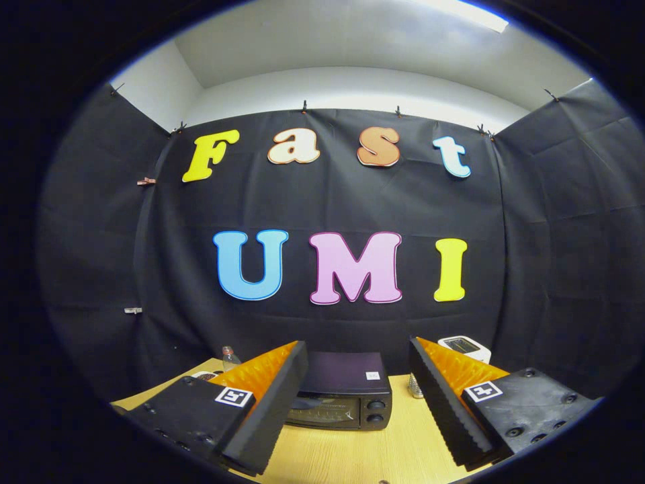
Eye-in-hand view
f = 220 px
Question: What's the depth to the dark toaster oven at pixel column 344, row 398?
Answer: around 0.321 metres

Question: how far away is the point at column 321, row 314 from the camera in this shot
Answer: around 0.800 metres

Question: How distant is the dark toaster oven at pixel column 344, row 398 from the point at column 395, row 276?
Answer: around 0.590 metres

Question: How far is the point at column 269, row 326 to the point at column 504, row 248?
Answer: around 1.174 metres

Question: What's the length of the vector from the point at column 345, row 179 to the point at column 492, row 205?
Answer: around 0.771 metres

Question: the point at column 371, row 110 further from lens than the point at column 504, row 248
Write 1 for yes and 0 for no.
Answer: 1

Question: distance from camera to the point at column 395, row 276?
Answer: around 0.818 metres

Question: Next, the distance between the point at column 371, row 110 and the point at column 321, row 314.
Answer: around 1.233 metres

